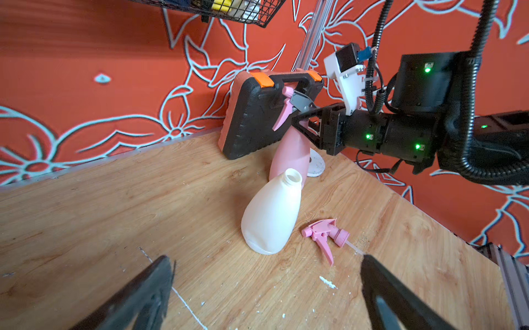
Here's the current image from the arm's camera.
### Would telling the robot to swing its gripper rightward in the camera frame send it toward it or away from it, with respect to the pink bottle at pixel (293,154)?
toward it

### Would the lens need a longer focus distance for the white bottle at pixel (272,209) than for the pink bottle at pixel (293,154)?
no

